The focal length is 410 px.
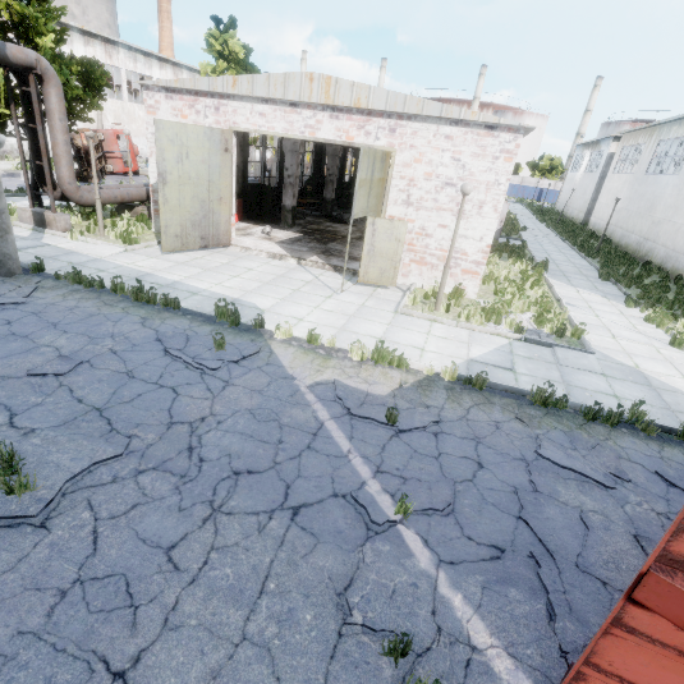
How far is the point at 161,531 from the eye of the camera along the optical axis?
4.23 meters

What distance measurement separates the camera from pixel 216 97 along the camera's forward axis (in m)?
13.7

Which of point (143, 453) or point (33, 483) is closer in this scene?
point (33, 483)

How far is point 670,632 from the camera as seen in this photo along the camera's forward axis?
2.71 m

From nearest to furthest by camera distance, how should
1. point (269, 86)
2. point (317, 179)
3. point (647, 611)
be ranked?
point (647, 611) → point (269, 86) → point (317, 179)

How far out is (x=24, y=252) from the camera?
1188cm

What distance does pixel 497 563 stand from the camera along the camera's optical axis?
4.42 m

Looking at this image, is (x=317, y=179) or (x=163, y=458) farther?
(x=317, y=179)

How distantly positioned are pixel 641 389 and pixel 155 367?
9.97 metres

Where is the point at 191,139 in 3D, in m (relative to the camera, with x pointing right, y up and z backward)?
(-4.73, 6.29, -12.82)

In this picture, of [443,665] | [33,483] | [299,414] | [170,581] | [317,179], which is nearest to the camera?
[443,665]

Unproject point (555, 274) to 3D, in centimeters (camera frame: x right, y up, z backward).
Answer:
(969, 307, -1892)

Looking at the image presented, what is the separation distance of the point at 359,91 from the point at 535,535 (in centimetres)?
1217

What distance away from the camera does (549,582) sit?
4.22 meters

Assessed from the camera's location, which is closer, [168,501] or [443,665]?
[443,665]

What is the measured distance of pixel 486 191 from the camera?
12.3 m

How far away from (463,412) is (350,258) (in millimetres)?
10078

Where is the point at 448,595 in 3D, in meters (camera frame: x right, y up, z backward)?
(1.05, -2.52, -4.04)

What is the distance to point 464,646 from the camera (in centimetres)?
362

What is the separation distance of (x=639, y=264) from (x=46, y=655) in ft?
99.4

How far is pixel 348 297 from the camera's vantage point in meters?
12.1

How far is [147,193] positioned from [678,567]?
2028 centimetres

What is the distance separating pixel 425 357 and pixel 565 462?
359 cm
